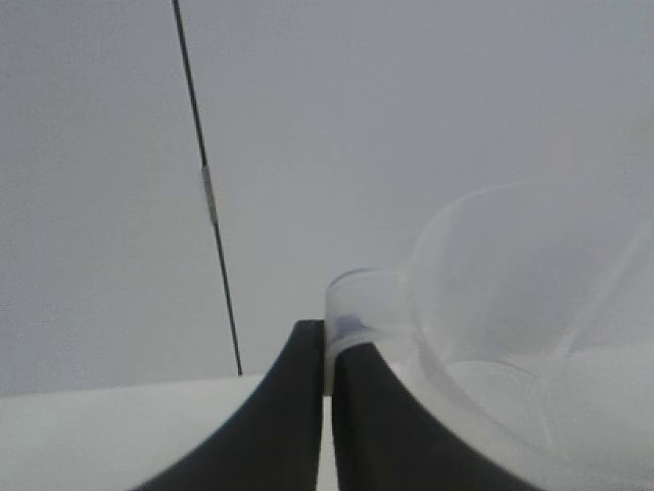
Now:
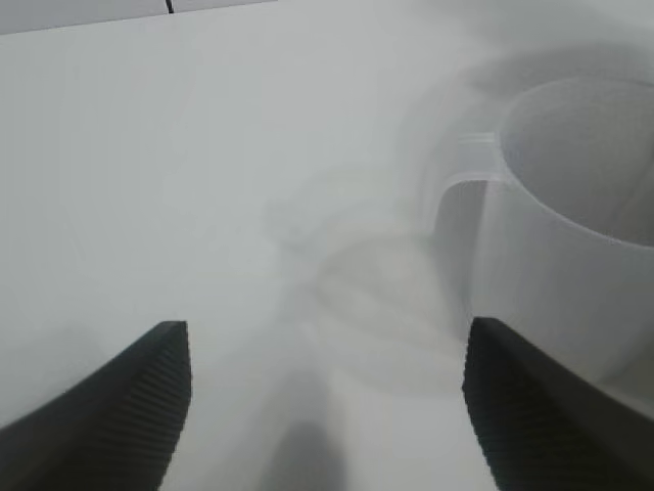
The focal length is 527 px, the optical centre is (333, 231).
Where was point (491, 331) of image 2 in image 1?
on the gripper
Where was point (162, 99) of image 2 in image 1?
hidden
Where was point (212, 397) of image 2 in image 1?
out of view
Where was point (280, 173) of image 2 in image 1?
out of view
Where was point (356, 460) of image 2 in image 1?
out of view
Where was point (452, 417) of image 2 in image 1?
out of view
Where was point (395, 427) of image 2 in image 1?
out of view
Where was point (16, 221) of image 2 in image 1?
out of view
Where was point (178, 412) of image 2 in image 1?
on the gripper
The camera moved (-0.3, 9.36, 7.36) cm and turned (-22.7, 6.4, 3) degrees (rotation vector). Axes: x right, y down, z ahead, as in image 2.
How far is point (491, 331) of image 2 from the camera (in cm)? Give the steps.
Match in image 1: it moves with the camera, so can't triangulate
Estimated depth ≈ 11.0 cm
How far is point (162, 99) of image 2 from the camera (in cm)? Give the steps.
Match in image 1: hidden, so can't triangulate
Estimated depth ≈ 32.2 cm
